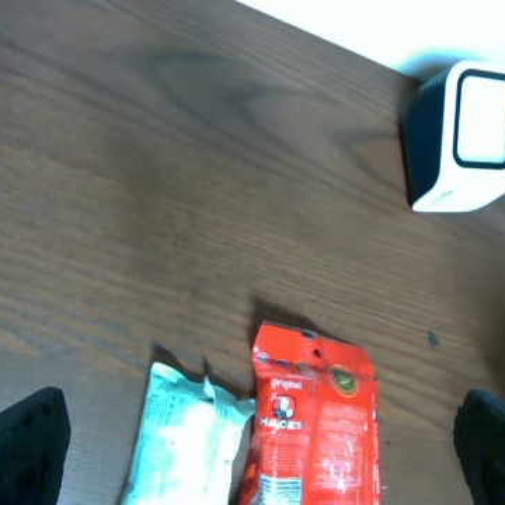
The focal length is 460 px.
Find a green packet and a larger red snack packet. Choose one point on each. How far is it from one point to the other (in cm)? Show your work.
Green packet: at (194, 420), depth ≈ 31.7 cm
Larger red snack packet: at (313, 465), depth ≈ 33.3 cm
Offset across the image ≈ 9.4 cm
Depth offset = 33.3 - 31.7 = 1.6 cm
Distance = √(offset across the image² + depth offset²) = √(9.4² + 1.6²) = 9.5 cm
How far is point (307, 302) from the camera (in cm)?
39.7
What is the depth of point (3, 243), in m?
0.327
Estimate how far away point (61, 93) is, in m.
0.362
